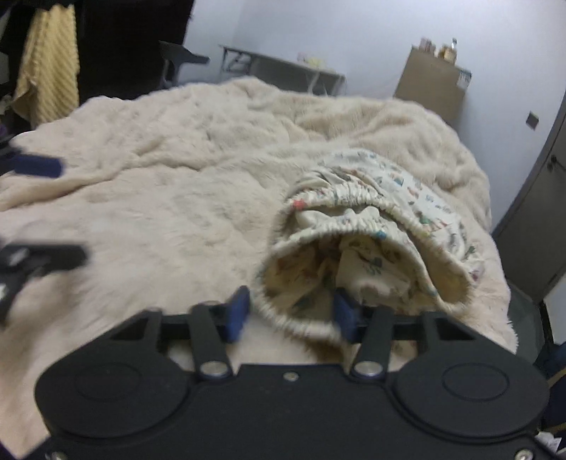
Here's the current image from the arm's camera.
Tell me which of the point at <353, 37> and the point at <344, 122> sits nearer to the lens. Answer: The point at <344, 122>
Say which is nearer to the lens: the point at <224, 38> or the point at <474, 99>. Answer: The point at <474, 99>
Can you estimate how far the point at <474, 99> is from the point at <499, 107>? Answer: About 0.6 feet
Tell me the distance from the viewpoint to the point at <499, 107>. Answer: About 3.9 feet
In this picture, how far from the camera is the point at <150, 81>? Answer: About 5.4 feet
The point at <127, 328> is less than 0.1 feet from camera, true? Answer: No
